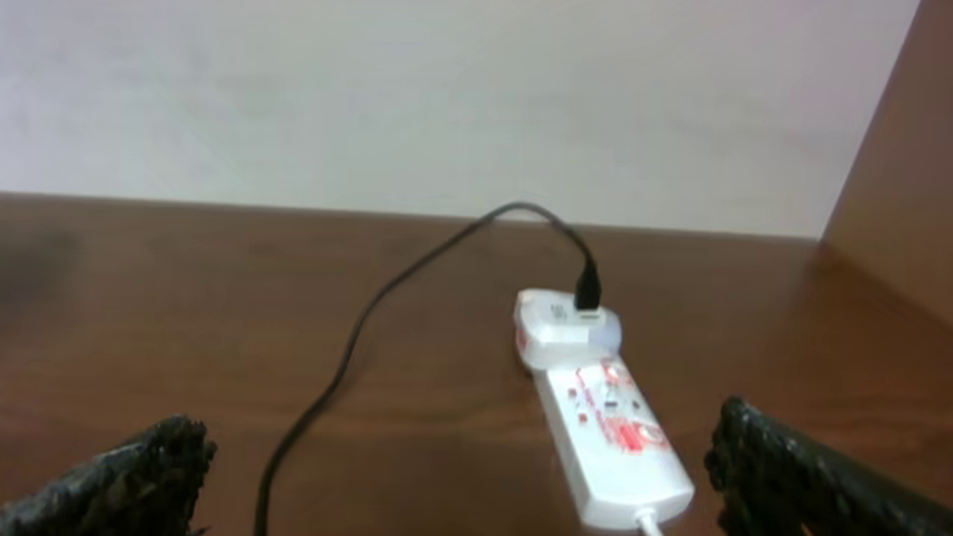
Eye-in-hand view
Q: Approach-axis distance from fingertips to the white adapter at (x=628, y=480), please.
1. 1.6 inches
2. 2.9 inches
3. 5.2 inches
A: 3
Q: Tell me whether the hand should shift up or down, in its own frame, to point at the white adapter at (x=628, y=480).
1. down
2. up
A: 1
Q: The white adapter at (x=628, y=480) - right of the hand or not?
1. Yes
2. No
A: 1
